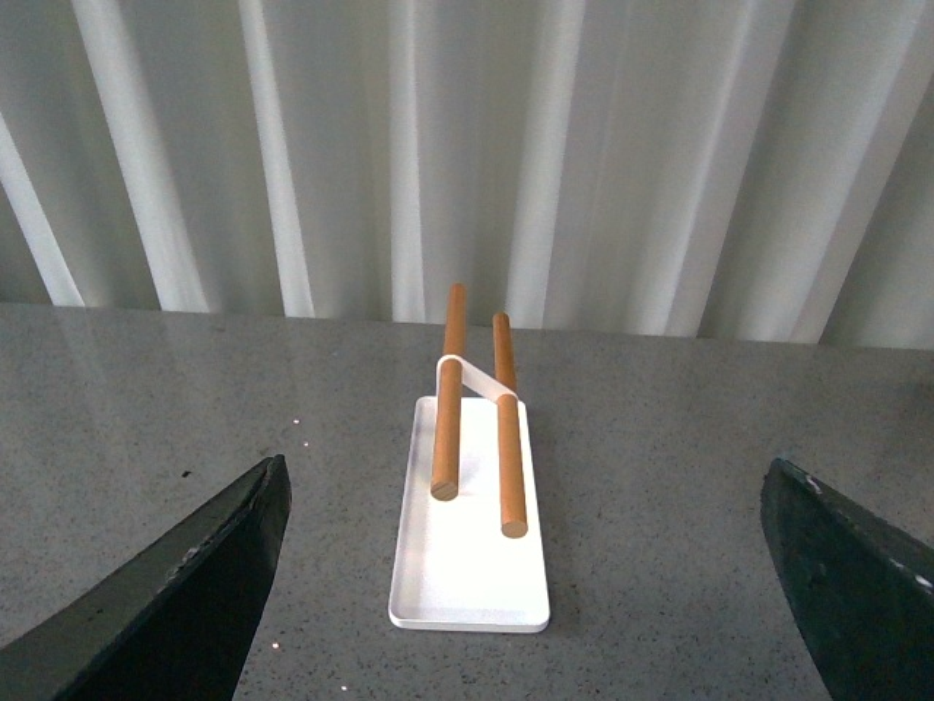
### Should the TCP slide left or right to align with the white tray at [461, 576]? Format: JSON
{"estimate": "left"}

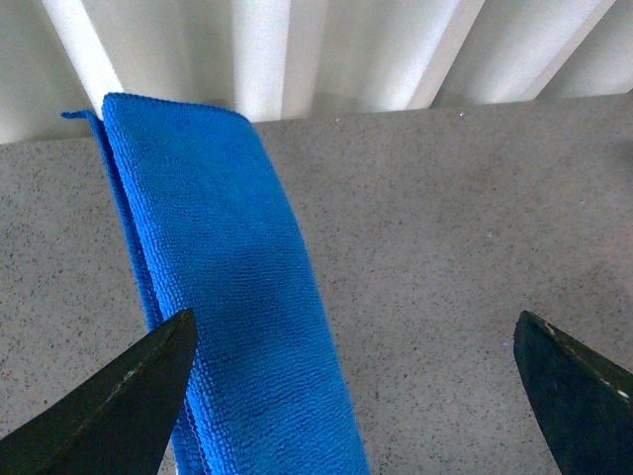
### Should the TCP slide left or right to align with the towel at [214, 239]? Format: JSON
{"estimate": "left"}

